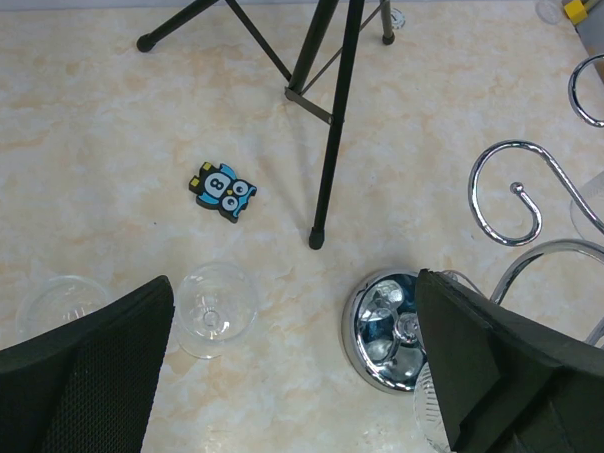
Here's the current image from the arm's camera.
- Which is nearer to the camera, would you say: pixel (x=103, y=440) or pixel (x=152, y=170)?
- Pixel (x=103, y=440) is in front.
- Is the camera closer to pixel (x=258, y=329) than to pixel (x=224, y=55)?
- yes
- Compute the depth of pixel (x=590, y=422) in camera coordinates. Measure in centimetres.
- Maybe 6.2 centimetres.
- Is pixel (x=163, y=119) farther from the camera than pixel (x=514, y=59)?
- no
